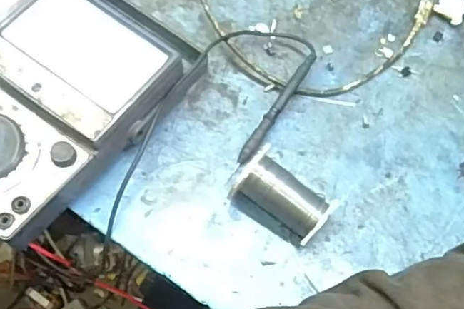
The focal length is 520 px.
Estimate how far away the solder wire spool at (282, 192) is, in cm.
35.1
